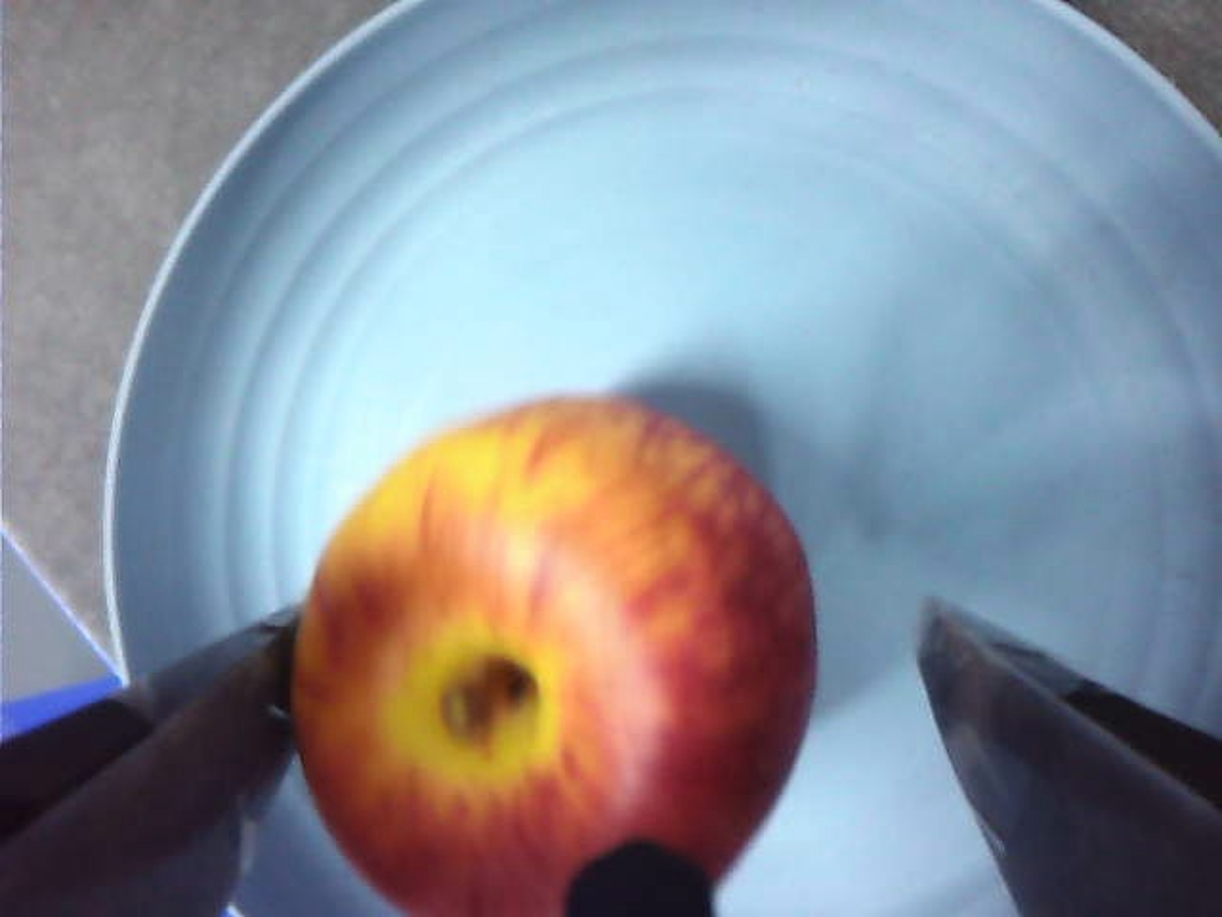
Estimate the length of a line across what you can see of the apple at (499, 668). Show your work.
True span ≈ 6.8 cm
Opposite edges: (293, 715), (813, 597)
Span in the image = √((813 − 293)² + (715 − 597)²) = 533 px
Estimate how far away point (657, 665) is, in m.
0.093
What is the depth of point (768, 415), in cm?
15.3
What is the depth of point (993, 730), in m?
0.112
